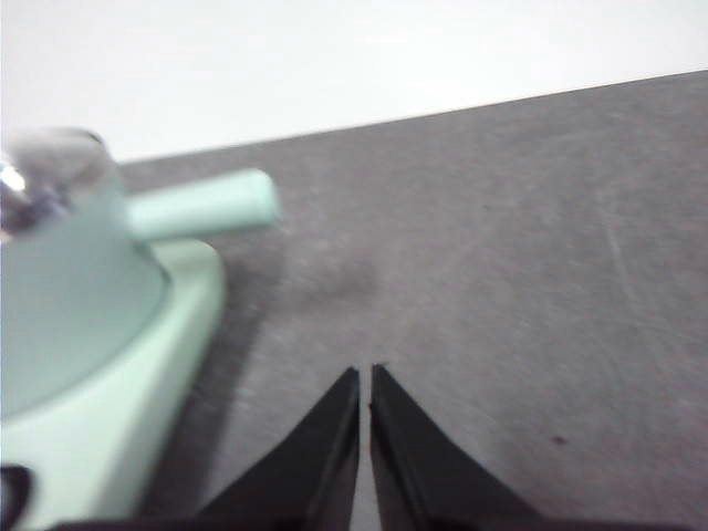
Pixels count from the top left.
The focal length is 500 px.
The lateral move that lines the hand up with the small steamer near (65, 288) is 143 mm left.
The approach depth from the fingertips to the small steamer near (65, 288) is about 116 mm.
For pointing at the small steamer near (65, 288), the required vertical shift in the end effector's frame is down.
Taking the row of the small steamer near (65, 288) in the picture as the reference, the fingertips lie below it.
